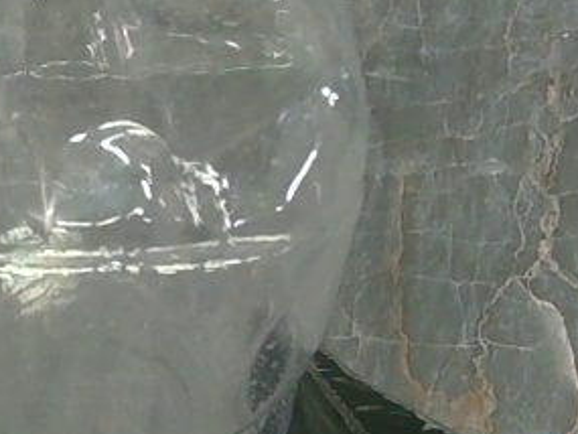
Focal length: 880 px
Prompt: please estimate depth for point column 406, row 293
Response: ~10.0 inches

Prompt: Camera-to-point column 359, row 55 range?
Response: ~11.0 inches

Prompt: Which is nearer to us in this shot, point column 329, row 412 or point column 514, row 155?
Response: Point column 329, row 412

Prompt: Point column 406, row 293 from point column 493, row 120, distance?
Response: ~2.1 inches

